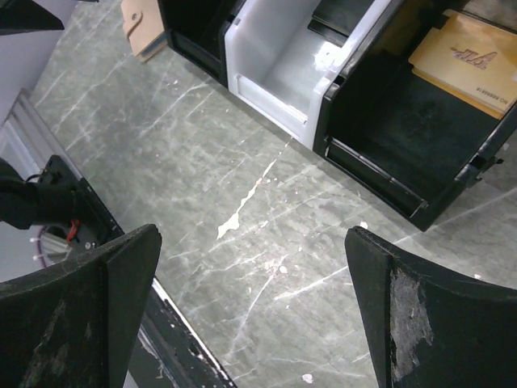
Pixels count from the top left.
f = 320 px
Someone says the wallet at (x=141, y=28) is farther from the camera than the gold card at (x=472, y=61). Are they right?
Answer: Yes
A person stands in front of the camera, facing it. Which of their hands, right or left, is nearer to the wallet at (x=141, y=28)?
Answer: Right
If crop_x is updated from the wallet at (x=141, y=28)'s center x to the gold card at (x=472, y=61)'s center x, does the crop move toward the right or left?
Answer: Right
